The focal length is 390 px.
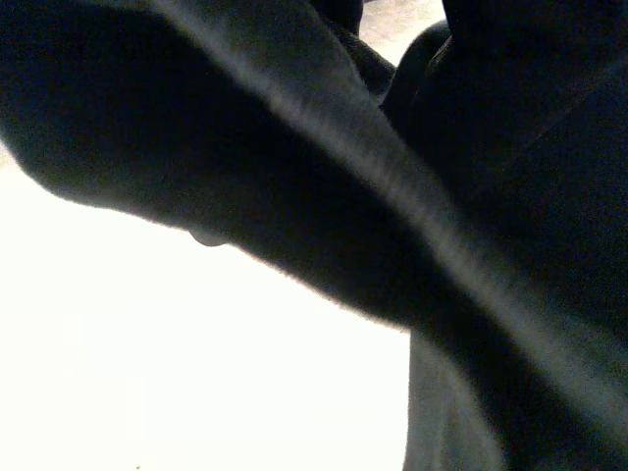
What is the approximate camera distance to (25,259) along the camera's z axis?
832 mm

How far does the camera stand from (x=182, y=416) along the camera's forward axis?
2.161 feet

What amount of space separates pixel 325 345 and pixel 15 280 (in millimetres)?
662

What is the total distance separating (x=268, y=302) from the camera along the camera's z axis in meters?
0.801

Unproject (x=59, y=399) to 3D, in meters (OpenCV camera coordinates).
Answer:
(-0.444, 0.280, 0.663)

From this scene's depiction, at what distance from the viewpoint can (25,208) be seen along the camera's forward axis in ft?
3.016

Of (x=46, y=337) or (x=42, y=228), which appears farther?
(x=42, y=228)

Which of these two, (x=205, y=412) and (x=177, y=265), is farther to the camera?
(x=177, y=265)

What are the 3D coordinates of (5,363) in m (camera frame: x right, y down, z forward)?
(-0.564, 0.227, 0.695)

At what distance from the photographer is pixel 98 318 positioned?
75.9 centimetres

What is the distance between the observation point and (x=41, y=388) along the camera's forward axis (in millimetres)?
673

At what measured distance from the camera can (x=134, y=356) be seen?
71.7cm

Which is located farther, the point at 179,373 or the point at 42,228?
the point at 42,228

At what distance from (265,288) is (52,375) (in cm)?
41.5

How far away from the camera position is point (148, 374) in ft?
2.290

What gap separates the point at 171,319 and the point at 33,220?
0.447m

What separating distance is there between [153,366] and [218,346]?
4.72 inches

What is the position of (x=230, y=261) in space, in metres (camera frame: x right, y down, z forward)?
(-0.188, 0.050, 0.856)

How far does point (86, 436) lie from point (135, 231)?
17.10 inches

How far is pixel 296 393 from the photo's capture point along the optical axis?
27.29 inches

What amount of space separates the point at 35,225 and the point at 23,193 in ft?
0.405
